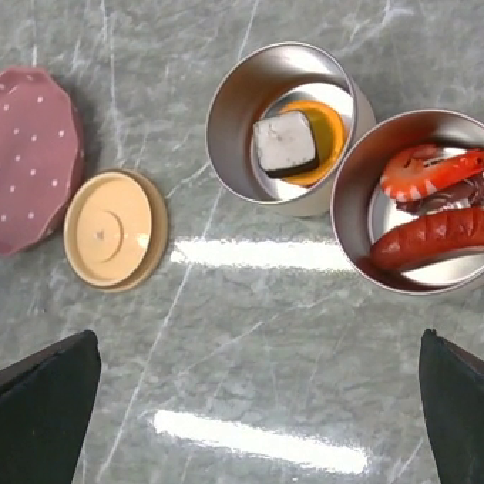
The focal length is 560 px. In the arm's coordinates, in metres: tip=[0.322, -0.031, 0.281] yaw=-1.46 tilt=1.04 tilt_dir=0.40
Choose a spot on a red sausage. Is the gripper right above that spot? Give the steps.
Red sausage: at (427, 237)
Spot straight below the gripper: (443, 337)
Error right in the image ≈ -0.002 m
Error up in the image ≈ 0.066 m
Image right, in the arm's axes = (cos(yaw), sin(yaw)) = (cos(-1.46), sin(-1.46)) = (0.111, -0.994)
Image up, in the arm's axes = (-sin(yaw), cos(yaw)) = (0.994, 0.111)
Move = error right · image right + error up · image up = -0.002 · (0.111, -0.994) + 0.066 · (0.994, 0.111) = (0.065, 0.009) m
Goal = tip + move = (0.322, -0.031) + (0.065, 0.009) = (0.387, -0.022) m
Length of the move = √(0.065² + 0.009²) = 0.066 m
Lined up (within 0.02 m)? 0.066 ≥ 0.02, so no
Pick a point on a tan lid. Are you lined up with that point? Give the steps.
Tan lid: at (114, 232)
Spot straight below the gripper: (443, 337)
Error right in the image ≈ -0.286 m
Error up in the image ≈ 0.094 m
Image right, in the arm's axes = (cos(yaw), sin(yaw)) = (cos(-1.46), sin(-1.46)) = (0.111, -0.994)
Image up, in the arm's axes = (-sin(yaw), cos(yaw)) = (0.994, 0.111)
Move = error right · image right + error up · image up = -0.286 · (0.111, -0.994) + 0.094 · (0.994, 0.111) = (0.062, 0.295) m
Goal = tip + move = (0.322, -0.031) + (0.062, 0.295) = (0.384, 0.264) m
Length of the move = √(0.062² + 0.295²) = 0.301 m
Lined up (within 0.02 m)? 0.301 ≥ 0.02, so no
